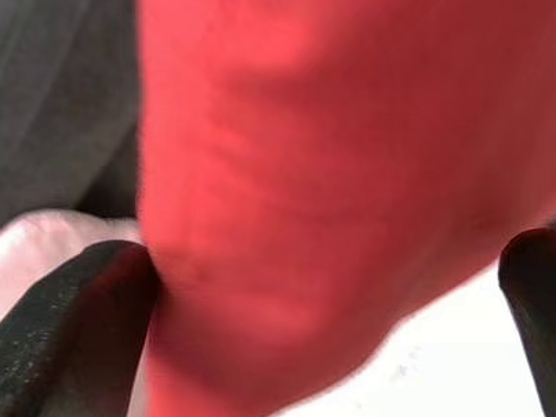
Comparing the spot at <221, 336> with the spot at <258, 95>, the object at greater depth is the spot at <221, 336>.
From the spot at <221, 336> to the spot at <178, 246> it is 1.8 cm.
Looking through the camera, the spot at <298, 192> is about 7.4 cm away.
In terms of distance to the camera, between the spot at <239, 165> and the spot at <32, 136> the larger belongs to the spot at <32, 136>.
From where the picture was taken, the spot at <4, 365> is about 6.2 cm away.
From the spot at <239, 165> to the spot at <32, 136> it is 44.9 cm.
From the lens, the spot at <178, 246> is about 8.6 cm away.
